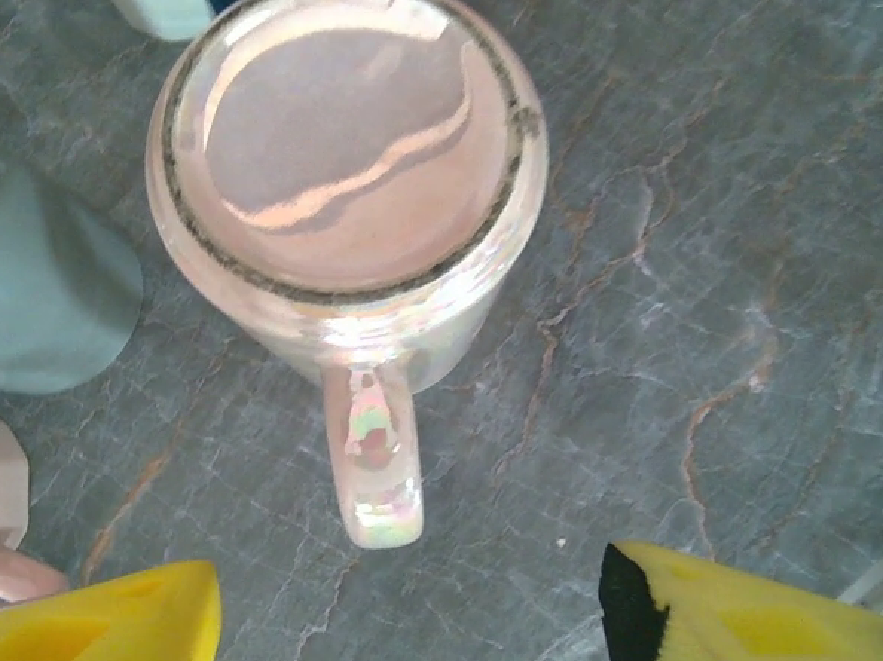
Sighting down the gripper, is the frosted pale-pink ceramic mug at (350, 155) within 40mm of that line? Yes or no? Answer: No.
How far is the frosted pale-pink ceramic mug at (350, 155) beyond where the jaws currently end, along the gripper axis in millimetres? Answer: 53mm ahead.
